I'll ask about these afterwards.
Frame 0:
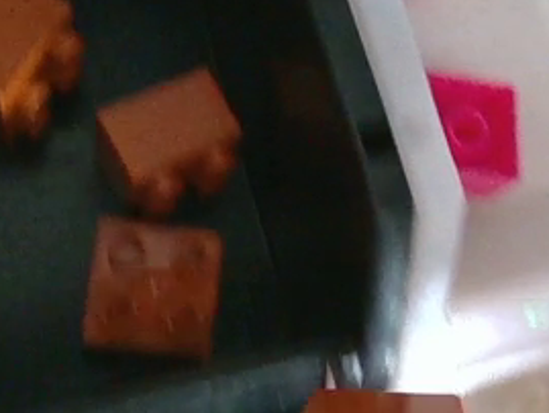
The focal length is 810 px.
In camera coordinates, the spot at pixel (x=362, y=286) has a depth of 176 mm.
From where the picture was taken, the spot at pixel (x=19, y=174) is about 225 mm away.
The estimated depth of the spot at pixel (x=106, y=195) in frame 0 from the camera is 228 mm.
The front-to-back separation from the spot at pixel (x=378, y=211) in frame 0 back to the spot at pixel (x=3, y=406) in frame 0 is 43 mm.
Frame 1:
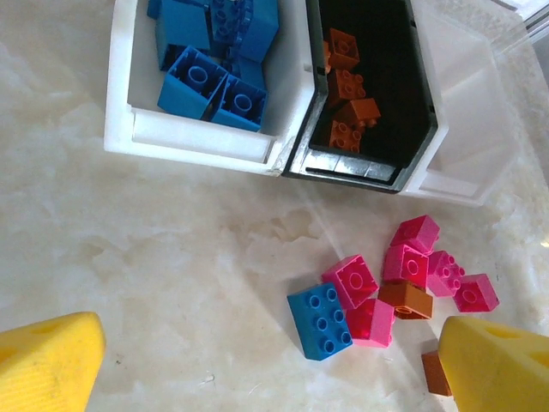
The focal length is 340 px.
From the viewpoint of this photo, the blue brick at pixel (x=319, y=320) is 240 mm away.
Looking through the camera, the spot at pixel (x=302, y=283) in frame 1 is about 266 mm away.
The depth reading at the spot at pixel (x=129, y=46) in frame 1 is 173 mm.
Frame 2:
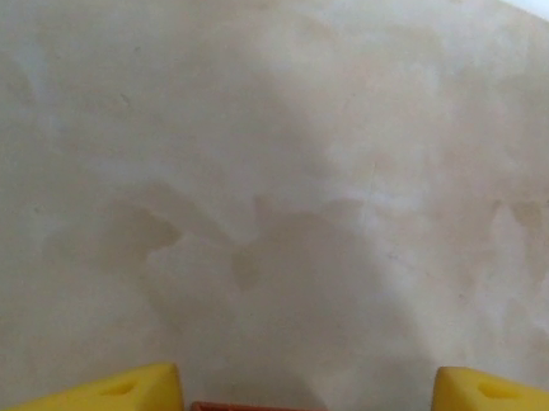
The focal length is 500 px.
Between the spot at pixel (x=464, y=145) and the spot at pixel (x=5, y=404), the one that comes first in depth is the spot at pixel (x=5, y=404).
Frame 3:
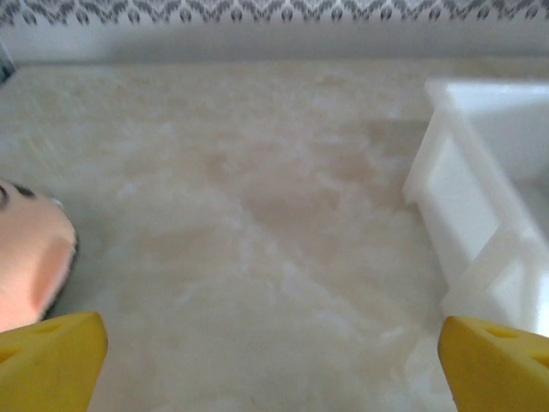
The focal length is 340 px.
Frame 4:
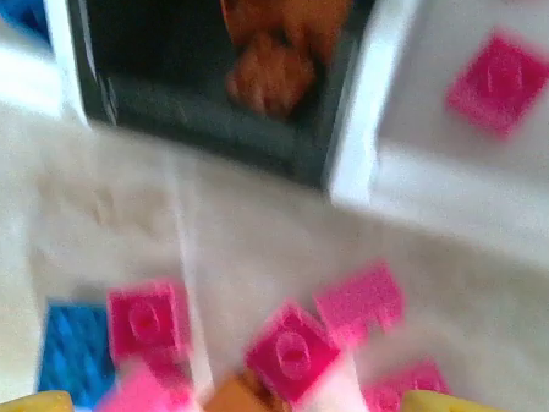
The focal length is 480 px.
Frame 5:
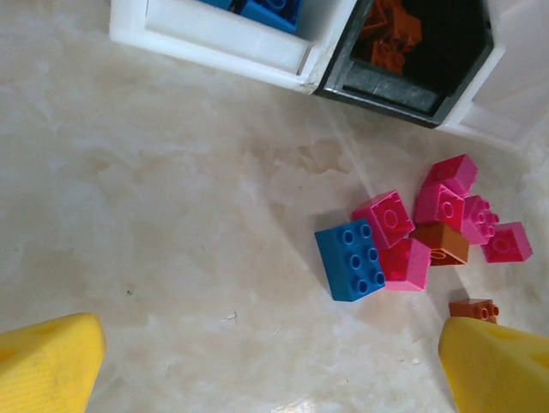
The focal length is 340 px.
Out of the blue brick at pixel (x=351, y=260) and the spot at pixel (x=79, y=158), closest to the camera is the spot at pixel (x=79, y=158).
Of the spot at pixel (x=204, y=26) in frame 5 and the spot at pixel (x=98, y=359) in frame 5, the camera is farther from the spot at pixel (x=204, y=26) in frame 5.
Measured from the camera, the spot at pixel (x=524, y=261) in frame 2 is 128 mm away.
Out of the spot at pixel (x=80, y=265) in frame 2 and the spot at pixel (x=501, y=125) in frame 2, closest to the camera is the spot at pixel (x=80, y=265) in frame 2.
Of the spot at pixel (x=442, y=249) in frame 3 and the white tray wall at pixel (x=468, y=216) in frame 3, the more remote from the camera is the spot at pixel (x=442, y=249) in frame 3.
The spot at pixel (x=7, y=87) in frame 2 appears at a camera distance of 91 mm.
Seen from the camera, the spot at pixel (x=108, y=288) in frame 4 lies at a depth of 235 mm.
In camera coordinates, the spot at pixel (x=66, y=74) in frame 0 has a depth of 218 mm.
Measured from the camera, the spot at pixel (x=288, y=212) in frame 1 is 279 mm away.
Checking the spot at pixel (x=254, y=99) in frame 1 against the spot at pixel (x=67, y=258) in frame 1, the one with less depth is the spot at pixel (x=67, y=258) in frame 1.
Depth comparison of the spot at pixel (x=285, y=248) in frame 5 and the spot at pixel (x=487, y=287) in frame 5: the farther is the spot at pixel (x=487, y=287) in frame 5.
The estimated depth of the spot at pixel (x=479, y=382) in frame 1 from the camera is 78 mm.
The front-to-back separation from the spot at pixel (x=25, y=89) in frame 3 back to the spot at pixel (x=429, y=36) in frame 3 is 56 mm.
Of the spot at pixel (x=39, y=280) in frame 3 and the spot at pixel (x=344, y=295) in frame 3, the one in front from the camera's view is the spot at pixel (x=39, y=280) in frame 3.
